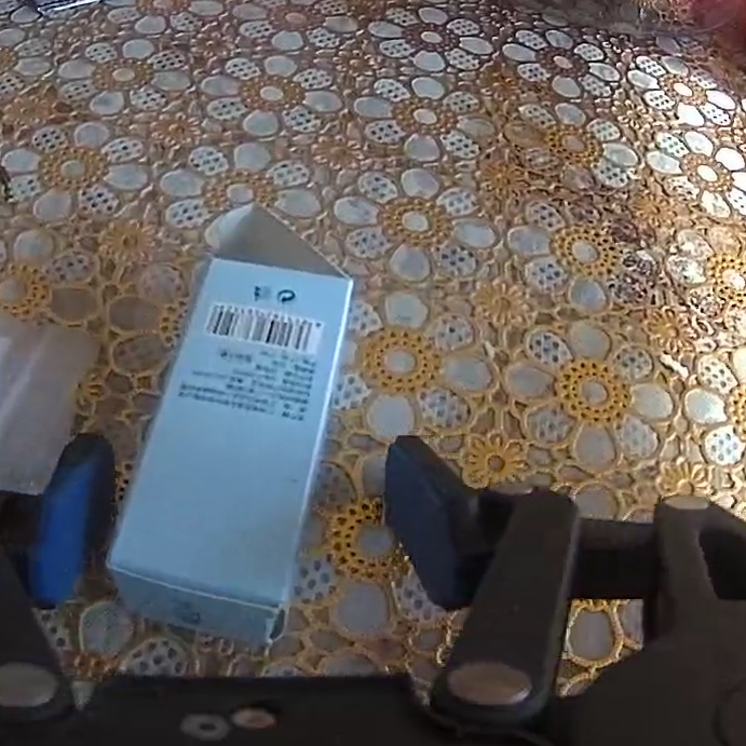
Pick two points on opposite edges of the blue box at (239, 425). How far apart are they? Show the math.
Physical span ≈ 3.0 cm
Edge pixels: (157, 403), (322, 447)
Span in pixels = sqrt((322 - 157)^2 + (447 - 403)^2) = 171 px
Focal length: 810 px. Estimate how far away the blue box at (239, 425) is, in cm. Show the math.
Distance from the camera = focal length * physical span / span in pixels = 810 * 3.0 / 171 = 14.2 cm
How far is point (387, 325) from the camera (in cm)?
19.4
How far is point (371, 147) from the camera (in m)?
0.235
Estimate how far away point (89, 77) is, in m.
0.255
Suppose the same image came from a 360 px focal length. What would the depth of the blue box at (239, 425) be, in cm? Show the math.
Distance from the camera = focal length * physical span / span in pixels = 360 * 3.0 / 171 = 6.3 cm
